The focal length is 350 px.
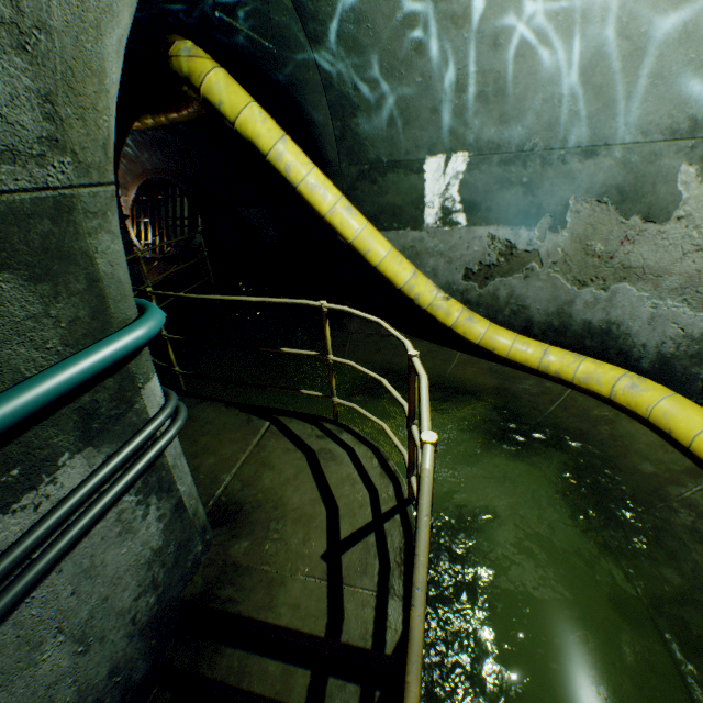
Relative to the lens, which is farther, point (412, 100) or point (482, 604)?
point (412, 100)

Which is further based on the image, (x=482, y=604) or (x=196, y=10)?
(x=196, y=10)

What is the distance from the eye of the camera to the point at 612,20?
9.82ft

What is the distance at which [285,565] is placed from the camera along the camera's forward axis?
227cm

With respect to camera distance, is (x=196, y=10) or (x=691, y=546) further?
(x=196, y=10)

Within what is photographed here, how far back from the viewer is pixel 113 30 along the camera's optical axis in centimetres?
123

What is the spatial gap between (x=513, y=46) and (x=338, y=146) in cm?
241

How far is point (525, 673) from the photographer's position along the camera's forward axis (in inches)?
97.2

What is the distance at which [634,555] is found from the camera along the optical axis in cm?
300

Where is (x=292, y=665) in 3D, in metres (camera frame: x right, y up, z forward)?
(-0.32, -1.73, 1.94)

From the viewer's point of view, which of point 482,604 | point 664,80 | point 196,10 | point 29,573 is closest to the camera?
point 29,573

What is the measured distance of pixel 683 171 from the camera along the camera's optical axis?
130 inches

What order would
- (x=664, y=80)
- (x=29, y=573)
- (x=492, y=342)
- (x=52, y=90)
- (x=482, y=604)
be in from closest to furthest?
1. (x=52, y=90)
2. (x=29, y=573)
3. (x=482, y=604)
4. (x=664, y=80)
5. (x=492, y=342)

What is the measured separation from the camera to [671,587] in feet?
9.05

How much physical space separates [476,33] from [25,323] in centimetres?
457

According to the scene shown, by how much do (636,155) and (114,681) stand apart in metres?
5.74

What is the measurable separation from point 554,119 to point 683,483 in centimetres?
400

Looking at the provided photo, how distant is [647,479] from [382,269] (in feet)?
12.5

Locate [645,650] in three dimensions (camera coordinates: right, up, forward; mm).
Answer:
(2119, -2159, 2535)

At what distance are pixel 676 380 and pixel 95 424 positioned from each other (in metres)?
5.19

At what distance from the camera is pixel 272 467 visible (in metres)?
3.02

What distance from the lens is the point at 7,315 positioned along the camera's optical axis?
1149mm

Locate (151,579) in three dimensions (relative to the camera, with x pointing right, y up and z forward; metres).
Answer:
(-1.08, -1.23, 1.89)
